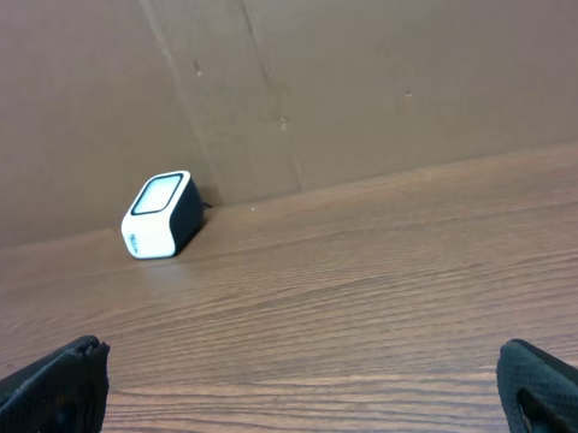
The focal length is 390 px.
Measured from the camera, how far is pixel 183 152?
2.203 ft

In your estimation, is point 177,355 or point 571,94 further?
point 571,94

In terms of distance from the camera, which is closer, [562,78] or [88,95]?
[562,78]

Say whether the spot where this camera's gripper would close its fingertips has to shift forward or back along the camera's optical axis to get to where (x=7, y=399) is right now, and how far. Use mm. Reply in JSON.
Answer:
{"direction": "back", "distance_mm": 27}

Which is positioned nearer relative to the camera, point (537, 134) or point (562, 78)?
point (562, 78)

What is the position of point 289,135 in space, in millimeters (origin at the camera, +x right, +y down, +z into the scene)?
(2, -127, 614)

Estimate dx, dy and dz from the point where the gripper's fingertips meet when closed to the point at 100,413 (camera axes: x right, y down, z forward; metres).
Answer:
(-0.050, 0.012, 0.000)

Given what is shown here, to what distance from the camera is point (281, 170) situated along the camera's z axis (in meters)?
0.647

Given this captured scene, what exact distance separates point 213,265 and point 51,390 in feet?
1.481

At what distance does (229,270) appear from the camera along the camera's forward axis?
1.638 feet

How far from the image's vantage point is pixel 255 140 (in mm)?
631

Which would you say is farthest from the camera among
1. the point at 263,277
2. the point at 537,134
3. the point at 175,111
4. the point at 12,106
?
the point at 12,106

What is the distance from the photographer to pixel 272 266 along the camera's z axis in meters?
0.477

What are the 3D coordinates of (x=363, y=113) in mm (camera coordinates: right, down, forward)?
(110, -152, 572)

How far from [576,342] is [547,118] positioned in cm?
37.5

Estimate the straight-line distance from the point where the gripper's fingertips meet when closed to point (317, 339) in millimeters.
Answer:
263

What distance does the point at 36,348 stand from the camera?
47.5cm

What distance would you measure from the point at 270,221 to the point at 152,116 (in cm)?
26.9

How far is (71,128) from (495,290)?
0.711m

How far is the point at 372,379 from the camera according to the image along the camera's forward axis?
0.291m

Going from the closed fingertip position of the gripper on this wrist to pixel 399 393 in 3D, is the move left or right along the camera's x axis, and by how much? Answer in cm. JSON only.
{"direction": "right", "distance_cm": 7.3}

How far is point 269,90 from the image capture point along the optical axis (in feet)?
1.922

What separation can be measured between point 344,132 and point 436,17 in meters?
0.196

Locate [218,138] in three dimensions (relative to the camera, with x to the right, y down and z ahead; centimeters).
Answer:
(-11.4, -12.7, 64.4)

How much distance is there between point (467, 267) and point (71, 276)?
577 mm

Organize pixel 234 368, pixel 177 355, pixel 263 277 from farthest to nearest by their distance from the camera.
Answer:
pixel 263 277 > pixel 177 355 > pixel 234 368

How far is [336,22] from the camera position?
1.706ft
